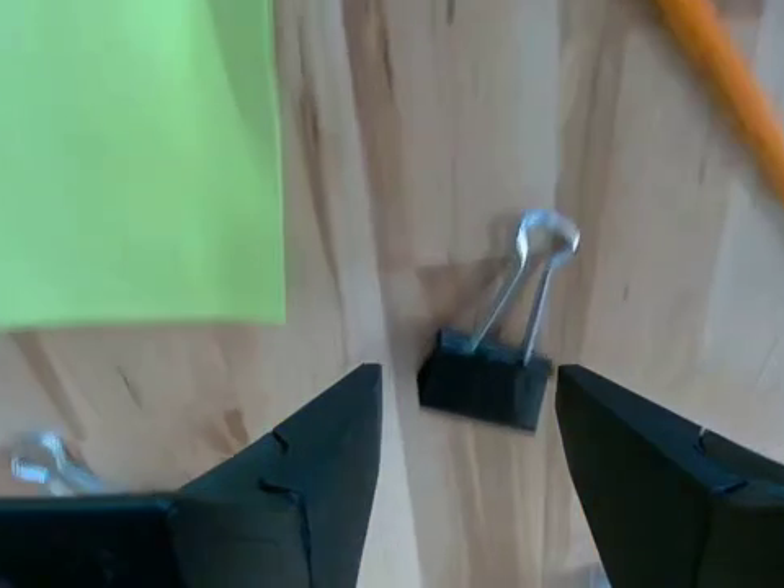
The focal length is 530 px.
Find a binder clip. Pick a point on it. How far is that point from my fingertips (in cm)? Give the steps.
Where the fingertips would meet: at (478, 384), depth ≈ 10.9 cm
Binder clip: at (484, 376), depth ≈ 14.1 cm
Forward = object depth - fingertip depth = 14.1 - 10.9 = 3.2 cm
Right of the fingertips ≈ 0.5 cm
Down from the fingertips ≈ 0.3 cm
Distance = √(forward² + right² + down²) = √(3.2² + 0.5² + 0.3²) = 3.3 cm
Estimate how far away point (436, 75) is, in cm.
10.9
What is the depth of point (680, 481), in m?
0.064
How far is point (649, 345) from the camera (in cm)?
14.6
